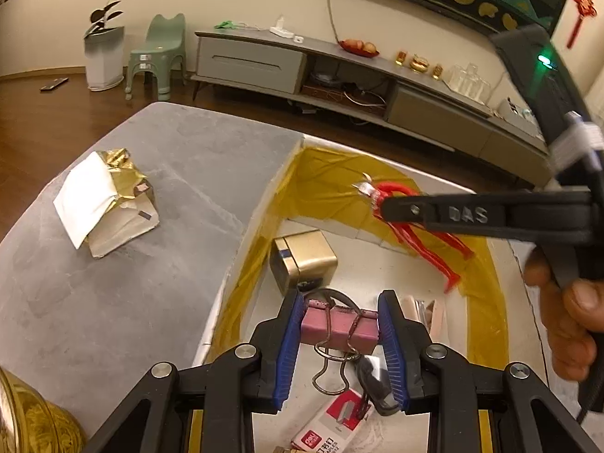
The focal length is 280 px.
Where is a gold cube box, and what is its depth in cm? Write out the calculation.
Location: (302, 262)
Opposite edges: (297, 234), (309, 290)
Apparent size = √((309 − 297)² + (290 − 234)²) = 57 px
Actual size ≈ 5.6 cm
Distance = focal length × actual size / apparent size = 280 × 5.6 / 57 = 27.5 cm
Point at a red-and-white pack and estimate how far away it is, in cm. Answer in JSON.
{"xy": [331, 431], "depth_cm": 18.2}
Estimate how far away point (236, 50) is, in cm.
120.9
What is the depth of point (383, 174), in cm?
28.9
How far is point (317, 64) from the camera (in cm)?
152.0
